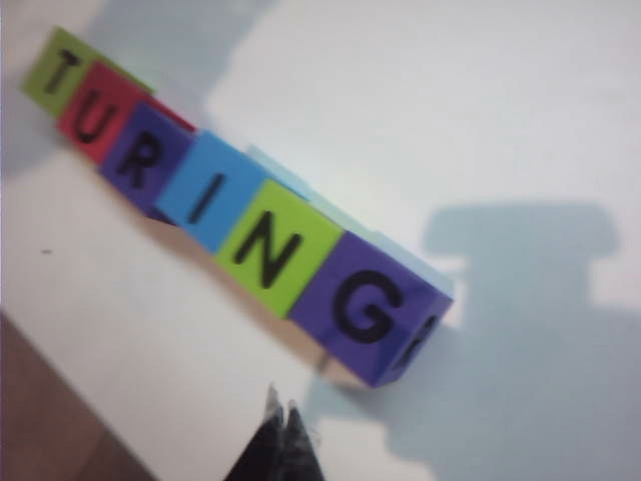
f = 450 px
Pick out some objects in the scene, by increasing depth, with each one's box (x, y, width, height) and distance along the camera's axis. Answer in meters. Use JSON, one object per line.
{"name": "purple letter block", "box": [288, 231, 164, 156], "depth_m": 0.196}
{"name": "green letter block", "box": [215, 179, 128, 139], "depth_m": 0.216}
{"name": "blue letter block", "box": [155, 131, 112, 123], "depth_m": 0.236}
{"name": "purple letter block", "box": [100, 102, 93, 119], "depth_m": 0.256}
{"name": "red letter block", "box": [57, 62, 92, 101], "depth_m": 0.276}
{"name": "green letter block", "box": [22, 27, 129, 91], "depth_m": 0.294}

